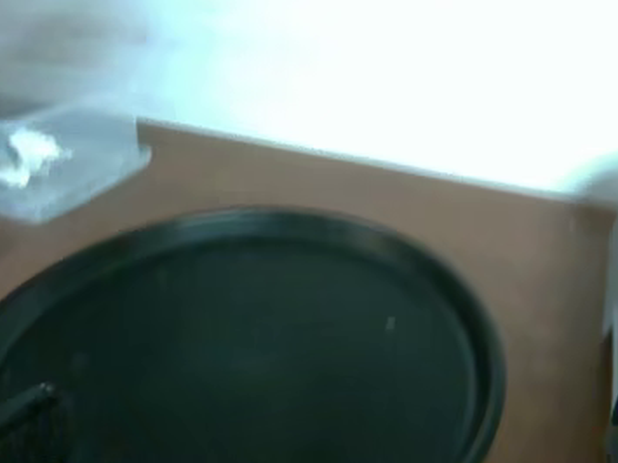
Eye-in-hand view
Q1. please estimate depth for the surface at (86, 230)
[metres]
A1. 0.570 meters

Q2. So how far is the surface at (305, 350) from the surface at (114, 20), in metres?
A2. 0.616 meters

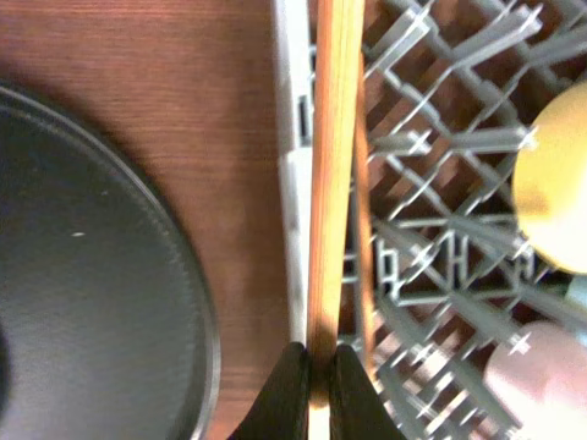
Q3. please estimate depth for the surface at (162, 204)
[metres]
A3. 0.265 meters

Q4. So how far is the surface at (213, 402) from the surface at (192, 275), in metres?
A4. 0.098 meters

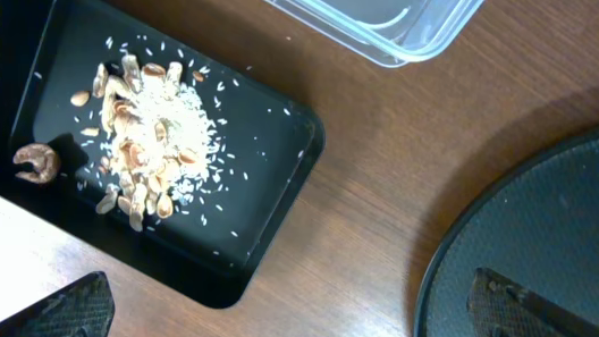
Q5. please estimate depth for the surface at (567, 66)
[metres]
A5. 0.281 meters

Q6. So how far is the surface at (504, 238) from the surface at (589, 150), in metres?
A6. 0.094 meters

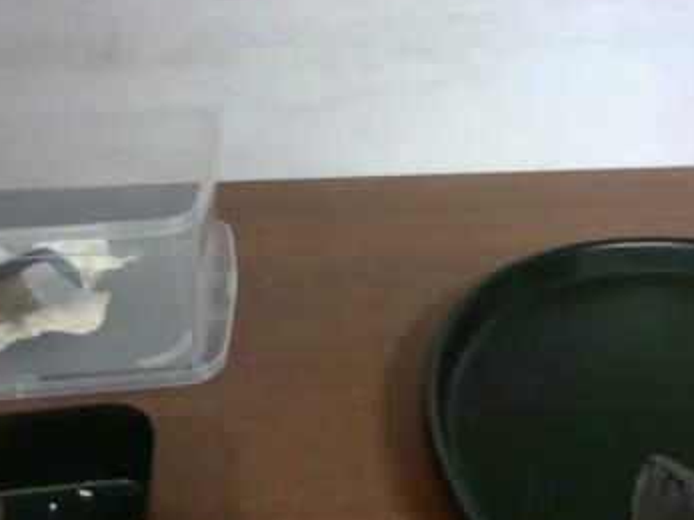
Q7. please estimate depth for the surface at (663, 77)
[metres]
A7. 0.604 meters

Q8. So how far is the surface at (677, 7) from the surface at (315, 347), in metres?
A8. 0.446 meters

